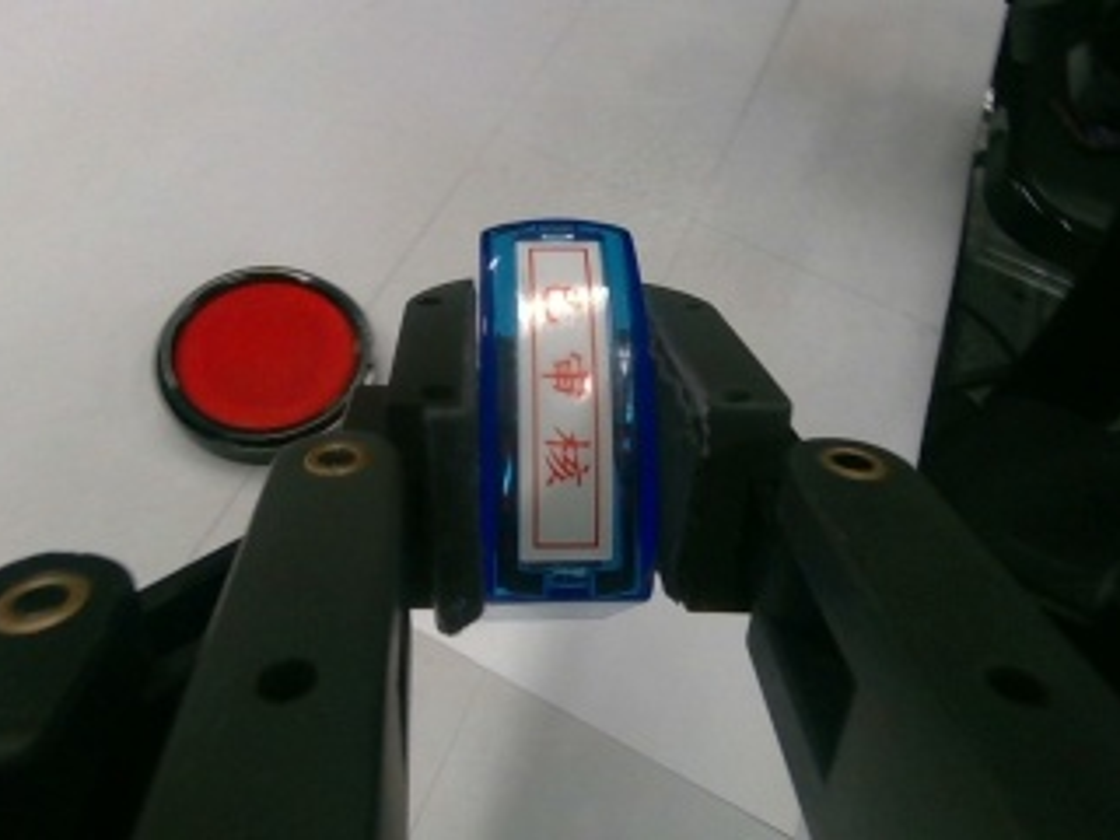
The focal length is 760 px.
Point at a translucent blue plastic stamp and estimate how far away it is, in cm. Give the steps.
Pixel: (568, 502)
Opposite edges: (568, 222), (568, 600)
Size in pixels = 600 − 222 = 378 px
Physical size ≈ 5.3 cm
Distance from the camera = focal length × physical size ÷ size in pixels = 760 × 5.3 ÷ 378 = 10.7 cm
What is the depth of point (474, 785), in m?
0.199
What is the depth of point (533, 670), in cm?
21.5
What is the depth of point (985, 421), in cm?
30.3
